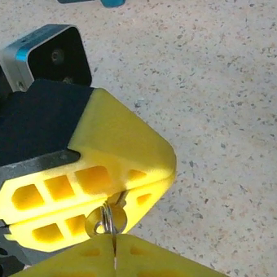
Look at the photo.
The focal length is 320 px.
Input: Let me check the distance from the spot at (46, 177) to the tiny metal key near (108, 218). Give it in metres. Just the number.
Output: 0.024
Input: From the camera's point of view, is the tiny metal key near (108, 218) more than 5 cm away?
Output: yes
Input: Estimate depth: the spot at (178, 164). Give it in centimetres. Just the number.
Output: 24.9
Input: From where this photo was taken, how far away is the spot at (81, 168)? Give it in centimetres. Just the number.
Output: 9.8
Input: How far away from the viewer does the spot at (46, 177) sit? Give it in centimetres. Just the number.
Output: 9.7
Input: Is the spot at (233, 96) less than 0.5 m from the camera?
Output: yes
